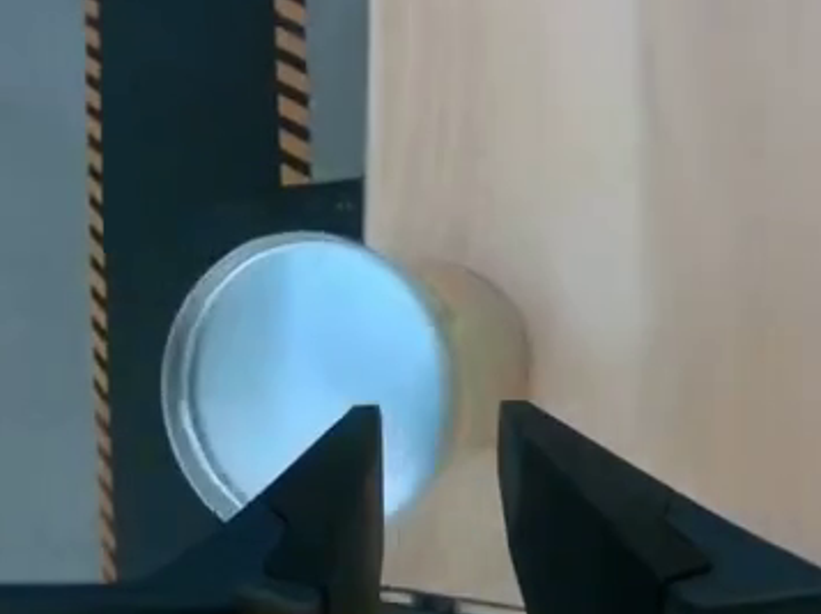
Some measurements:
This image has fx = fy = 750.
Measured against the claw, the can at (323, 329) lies left.
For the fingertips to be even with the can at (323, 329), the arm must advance 4.7 cm.
